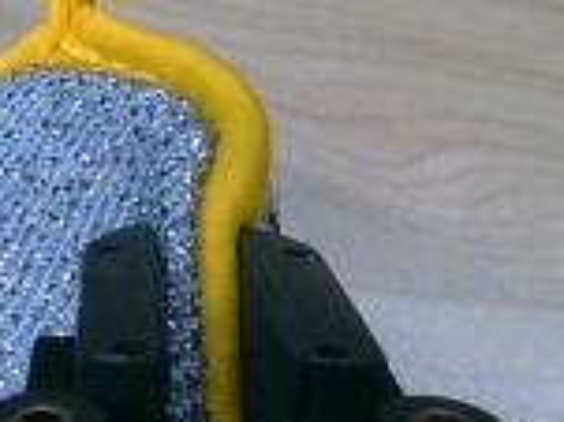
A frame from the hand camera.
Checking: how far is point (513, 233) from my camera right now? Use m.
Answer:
Its depth is about 0.187 m.
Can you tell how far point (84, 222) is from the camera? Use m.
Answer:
I'd say 0.101 m.
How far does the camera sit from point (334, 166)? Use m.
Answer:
About 0.196 m.
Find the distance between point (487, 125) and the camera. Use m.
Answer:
About 0.201 m.
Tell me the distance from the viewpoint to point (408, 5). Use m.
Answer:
The camera is 0.219 m from point (408, 5).
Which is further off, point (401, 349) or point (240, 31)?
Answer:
Point (240, 31), by depth.
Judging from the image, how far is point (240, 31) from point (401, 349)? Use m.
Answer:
Straight line: 0.093 m.
